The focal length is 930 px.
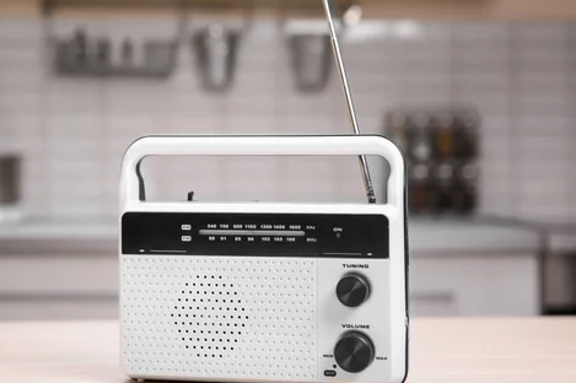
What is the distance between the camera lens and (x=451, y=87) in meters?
2.90

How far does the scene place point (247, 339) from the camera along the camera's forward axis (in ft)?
2.93

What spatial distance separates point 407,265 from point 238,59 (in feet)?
6.76

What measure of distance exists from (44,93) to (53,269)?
0.75 m

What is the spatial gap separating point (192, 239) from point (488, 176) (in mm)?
2133

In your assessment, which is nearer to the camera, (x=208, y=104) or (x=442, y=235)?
(x=442, y=235)

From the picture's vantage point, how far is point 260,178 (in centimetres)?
290

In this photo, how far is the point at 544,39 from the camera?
290cm

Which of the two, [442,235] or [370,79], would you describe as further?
[370,79]

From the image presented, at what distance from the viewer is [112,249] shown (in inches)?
90.5

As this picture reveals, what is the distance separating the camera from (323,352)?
0.87 m

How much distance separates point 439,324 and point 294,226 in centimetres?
42

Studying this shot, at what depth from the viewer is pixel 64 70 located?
9.28ft

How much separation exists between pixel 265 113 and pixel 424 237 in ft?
2.57

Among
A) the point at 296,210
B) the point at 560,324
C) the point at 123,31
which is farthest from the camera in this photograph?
the point at 123,31

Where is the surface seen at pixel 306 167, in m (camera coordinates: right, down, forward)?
(0.06, -0.07, 2.89)

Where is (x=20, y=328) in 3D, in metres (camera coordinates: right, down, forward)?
(-0.35, 0.18, 1.21)

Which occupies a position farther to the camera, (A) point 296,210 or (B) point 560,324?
(B) point 560,324

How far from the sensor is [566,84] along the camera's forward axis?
291 cm

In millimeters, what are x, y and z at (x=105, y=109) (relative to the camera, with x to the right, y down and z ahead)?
(-567, -253, 2873)

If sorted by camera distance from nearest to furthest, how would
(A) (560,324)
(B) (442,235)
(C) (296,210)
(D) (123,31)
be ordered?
(C) (296,210) < (A) (560,324) < (B) (442,235) < (D) (123,31)

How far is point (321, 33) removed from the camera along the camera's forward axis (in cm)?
286

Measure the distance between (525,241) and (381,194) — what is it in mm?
596
